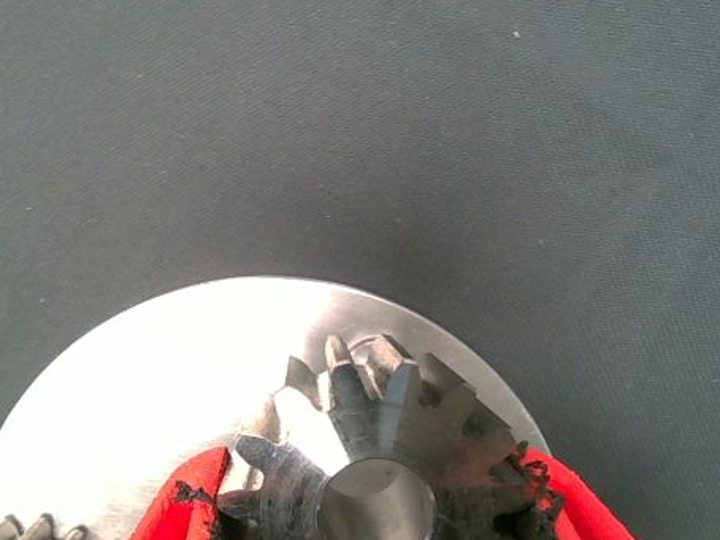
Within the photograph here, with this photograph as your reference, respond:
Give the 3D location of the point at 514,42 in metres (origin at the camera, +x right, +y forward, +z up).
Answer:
(0.033, 0.137, 0.049)

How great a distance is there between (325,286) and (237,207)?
0.084 feet

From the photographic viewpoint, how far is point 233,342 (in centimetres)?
12.8

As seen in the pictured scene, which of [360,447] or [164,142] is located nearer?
[360,447]

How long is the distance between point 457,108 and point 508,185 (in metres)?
0.02

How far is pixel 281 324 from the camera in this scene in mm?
129

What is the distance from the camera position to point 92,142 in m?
0.13

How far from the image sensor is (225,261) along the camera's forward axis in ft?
0.43

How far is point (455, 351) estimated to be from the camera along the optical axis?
136mm

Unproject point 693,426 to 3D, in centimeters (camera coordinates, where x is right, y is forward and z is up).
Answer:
(7.9, 14.8, -3.7)

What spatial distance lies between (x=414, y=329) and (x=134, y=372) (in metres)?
0.06

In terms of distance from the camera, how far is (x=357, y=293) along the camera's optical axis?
13.2 cm

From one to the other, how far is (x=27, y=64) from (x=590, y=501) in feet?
0.43

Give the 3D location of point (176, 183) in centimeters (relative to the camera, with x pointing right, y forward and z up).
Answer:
(-3.9, 12.9, 1.8)

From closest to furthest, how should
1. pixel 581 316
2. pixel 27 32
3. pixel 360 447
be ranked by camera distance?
pixel 360 447 → pixel 27 32 → pixel 581 316

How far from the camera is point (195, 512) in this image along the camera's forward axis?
77 mm

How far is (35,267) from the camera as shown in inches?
4.98

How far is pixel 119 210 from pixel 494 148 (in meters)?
0.08

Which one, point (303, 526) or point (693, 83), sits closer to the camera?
point (303, 526)

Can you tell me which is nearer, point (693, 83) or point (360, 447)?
point (360, 447)

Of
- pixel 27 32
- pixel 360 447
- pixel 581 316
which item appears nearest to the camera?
pixel 360 447

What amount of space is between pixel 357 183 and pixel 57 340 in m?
0.07

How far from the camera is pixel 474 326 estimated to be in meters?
0.14
